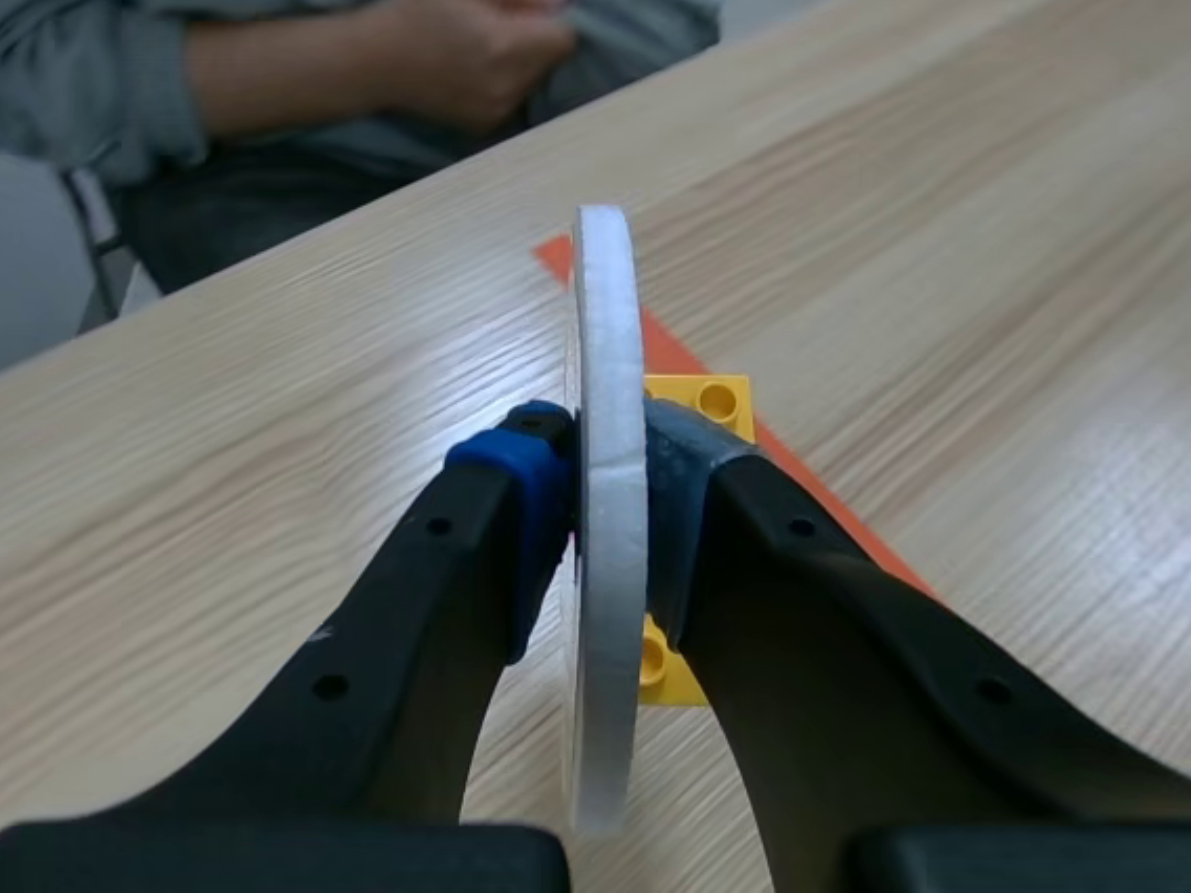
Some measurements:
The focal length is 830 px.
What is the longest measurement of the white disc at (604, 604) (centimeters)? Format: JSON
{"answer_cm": 10.6}

